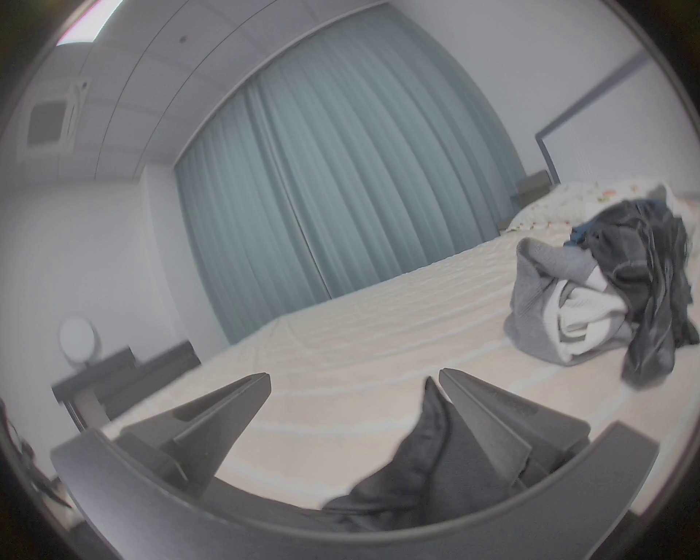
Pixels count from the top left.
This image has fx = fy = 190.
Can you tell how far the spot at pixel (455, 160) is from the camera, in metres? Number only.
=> 1.1
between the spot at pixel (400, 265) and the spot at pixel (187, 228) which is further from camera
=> spot at pixel (187, 228)
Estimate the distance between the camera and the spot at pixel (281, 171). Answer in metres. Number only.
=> 1.4
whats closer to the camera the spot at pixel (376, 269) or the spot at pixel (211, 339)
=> spot at pixel (376, 269)
